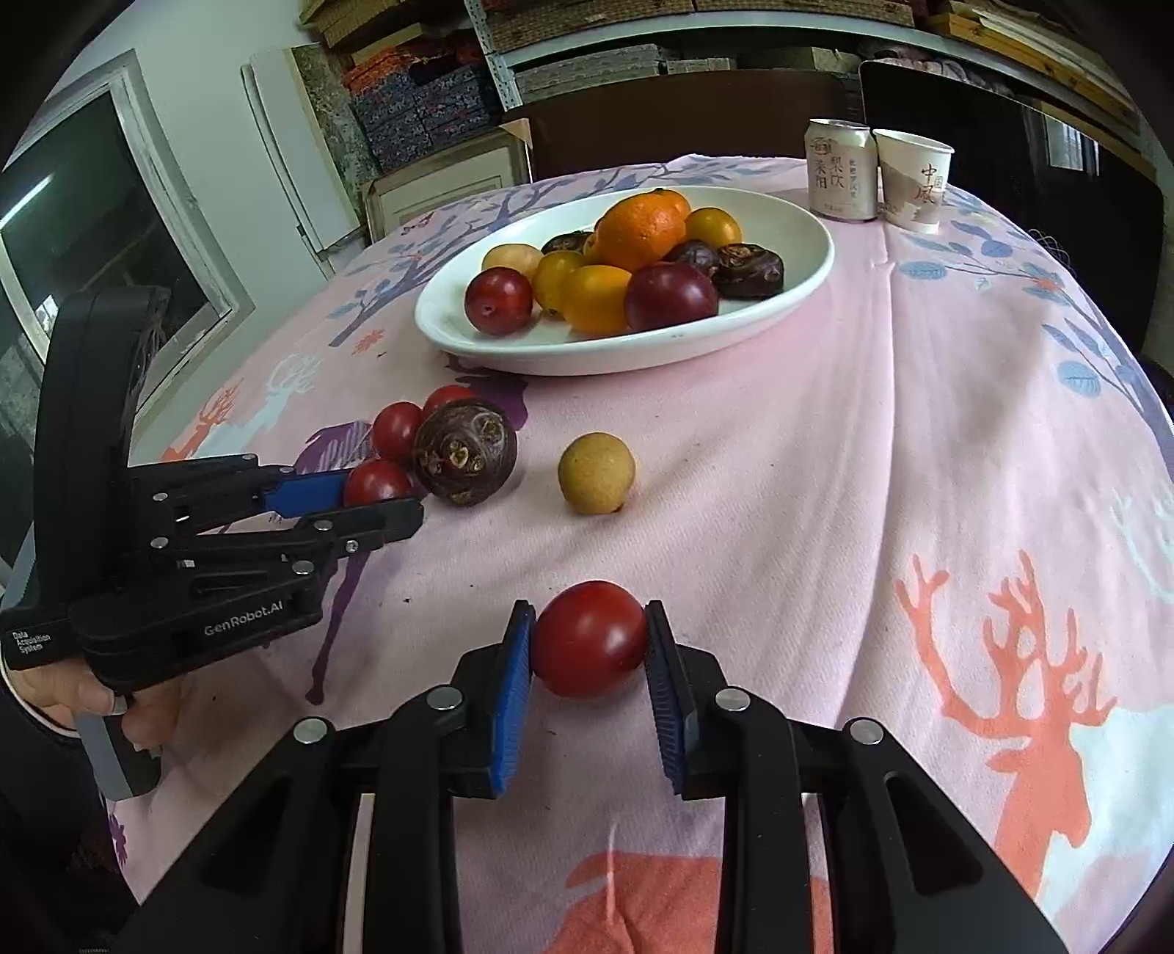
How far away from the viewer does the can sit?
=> 23.5 cm
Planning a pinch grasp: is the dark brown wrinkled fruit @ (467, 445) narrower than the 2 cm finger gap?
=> nope
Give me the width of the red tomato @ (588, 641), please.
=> 3.1 cm
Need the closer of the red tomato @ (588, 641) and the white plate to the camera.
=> the red tomato
